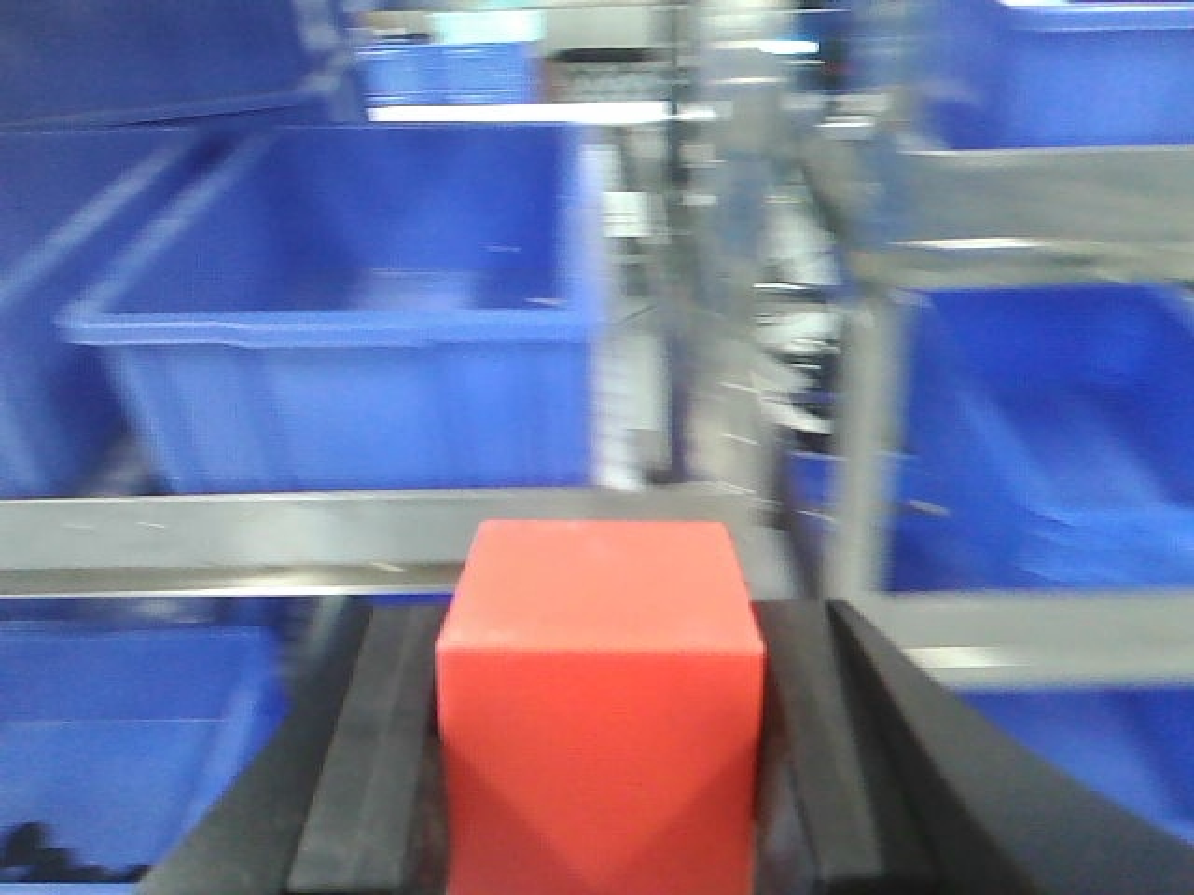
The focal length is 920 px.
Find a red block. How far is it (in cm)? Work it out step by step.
Pixel: (599, 651)
Endpoints: (439, 708), (760, 708)
Apparent size = 760 - 439 = 321 px
Actual size ≈ 3.3 cm
Distance = focal length · actual size / apparent size = 920 · 3.3 / 321 = 9.5 cm
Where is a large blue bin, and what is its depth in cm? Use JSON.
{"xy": [383, 353], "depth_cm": 64.5}
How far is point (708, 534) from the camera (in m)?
0.117
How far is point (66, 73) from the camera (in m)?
0.960
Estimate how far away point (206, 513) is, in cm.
71.5
